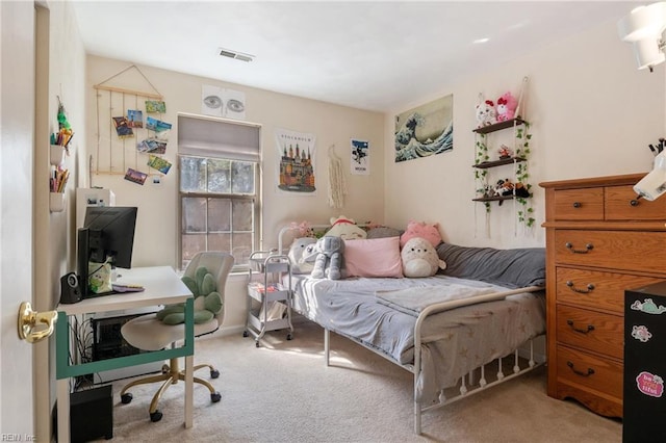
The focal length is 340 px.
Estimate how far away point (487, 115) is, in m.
2.971
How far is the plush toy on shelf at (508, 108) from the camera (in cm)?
282.2
